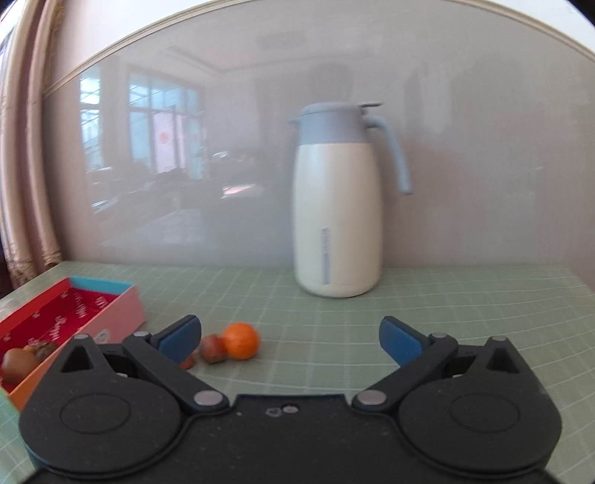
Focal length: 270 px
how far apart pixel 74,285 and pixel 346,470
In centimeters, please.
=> The straight-line distance between pixel 74,285 and pixel 346,470 is 49.4 cm.
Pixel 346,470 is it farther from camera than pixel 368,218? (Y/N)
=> N
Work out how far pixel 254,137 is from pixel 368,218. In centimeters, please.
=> The 3D distance between pixel 254,137 and pixel 368,218 comes to 25.6 cm.
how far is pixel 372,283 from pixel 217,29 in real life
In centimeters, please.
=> Pixel 372,283 lies at a distance from pixel 217,29 of about 54.7 cm.
